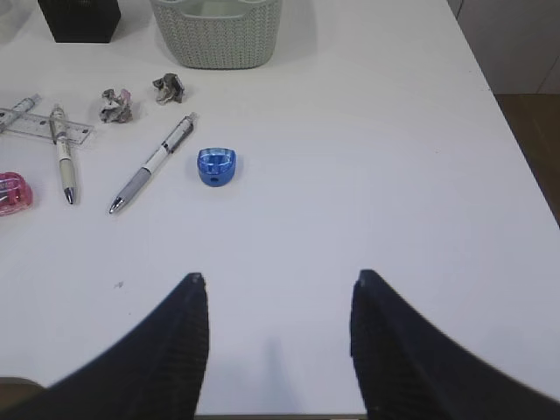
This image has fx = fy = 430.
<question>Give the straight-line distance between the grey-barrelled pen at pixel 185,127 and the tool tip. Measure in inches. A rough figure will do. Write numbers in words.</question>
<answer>Fifteen inches</answer>
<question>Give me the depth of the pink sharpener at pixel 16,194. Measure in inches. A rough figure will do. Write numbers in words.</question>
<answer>Sixteen inches</answer>
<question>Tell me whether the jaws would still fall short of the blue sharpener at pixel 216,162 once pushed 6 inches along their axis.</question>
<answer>Yes</answer>
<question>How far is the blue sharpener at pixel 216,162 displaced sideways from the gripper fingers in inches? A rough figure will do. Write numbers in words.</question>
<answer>Left by two inches</answer>
